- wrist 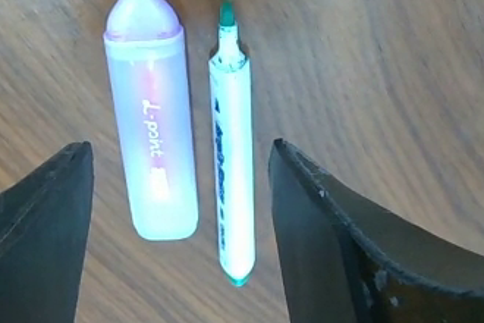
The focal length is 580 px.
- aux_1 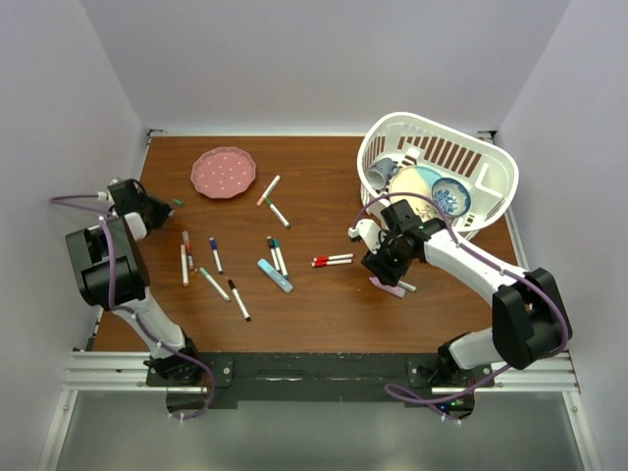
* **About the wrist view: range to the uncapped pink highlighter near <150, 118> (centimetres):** 17.9
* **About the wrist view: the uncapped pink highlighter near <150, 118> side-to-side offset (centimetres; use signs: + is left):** 0.9
